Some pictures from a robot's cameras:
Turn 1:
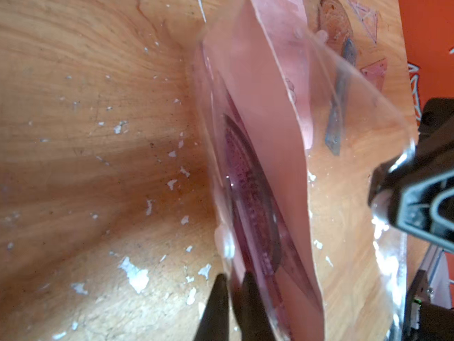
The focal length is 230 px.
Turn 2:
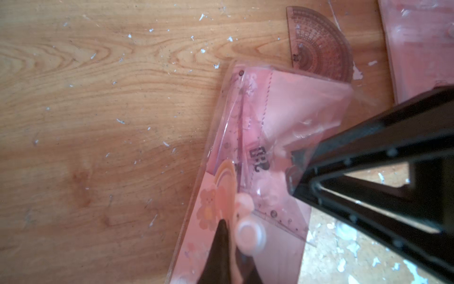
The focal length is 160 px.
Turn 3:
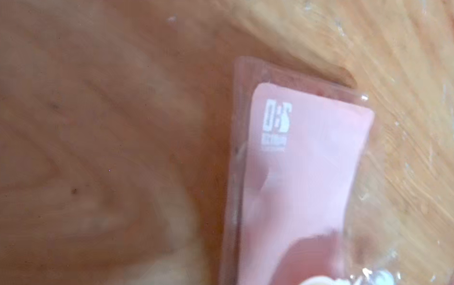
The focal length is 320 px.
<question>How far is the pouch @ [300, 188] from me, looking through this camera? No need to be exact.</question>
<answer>About 14 centimeters</answer>
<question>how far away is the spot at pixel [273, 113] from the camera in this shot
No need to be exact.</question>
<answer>About 13 centimeters</answer>
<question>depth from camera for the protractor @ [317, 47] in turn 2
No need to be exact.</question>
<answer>About 15 centimeters</answer>
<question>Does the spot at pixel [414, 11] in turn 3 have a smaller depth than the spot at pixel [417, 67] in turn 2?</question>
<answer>Nope</answer>
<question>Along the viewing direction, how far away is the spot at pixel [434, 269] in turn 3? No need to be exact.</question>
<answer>About 21 centimeters</answer>
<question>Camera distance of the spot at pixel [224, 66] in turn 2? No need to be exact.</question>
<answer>About 14 centimeters</answer>
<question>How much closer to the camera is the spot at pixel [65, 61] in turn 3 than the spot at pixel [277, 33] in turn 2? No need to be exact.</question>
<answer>5 centimeters</answer>
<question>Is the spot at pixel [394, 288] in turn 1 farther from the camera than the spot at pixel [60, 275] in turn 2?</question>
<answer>Yep</answer>
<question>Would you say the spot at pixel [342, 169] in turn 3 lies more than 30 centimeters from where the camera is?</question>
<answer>Nope</answer>
